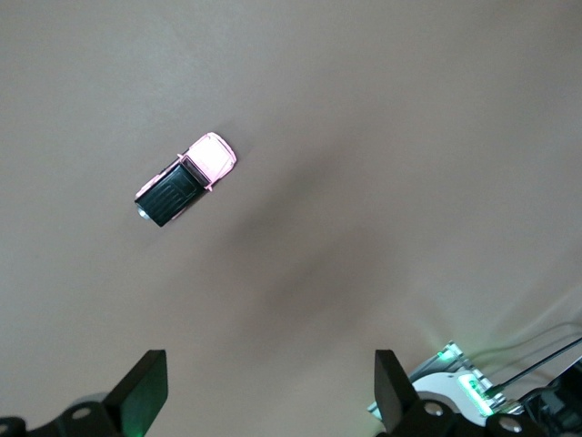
Question: the move, not forward, that aims the claw at the jeep at (186, 178)? Use m.
Answer: You'd go 0.113 m left and 0.091 m up.

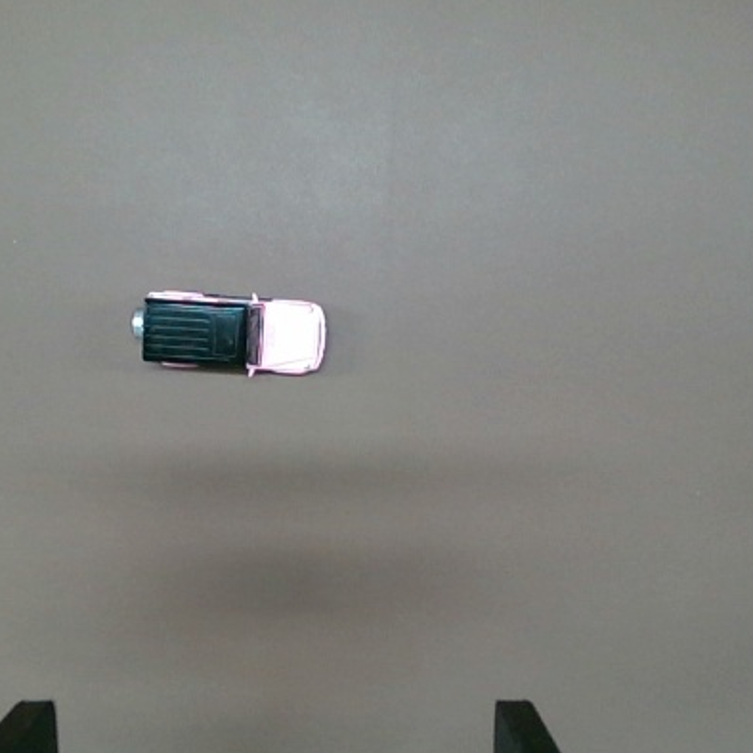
Question: the move, not forward, that aims the claw at the small jeep toy at (232, 333)? Use m.
Answer: You'd go 0.053 m left and 0.099 m up.

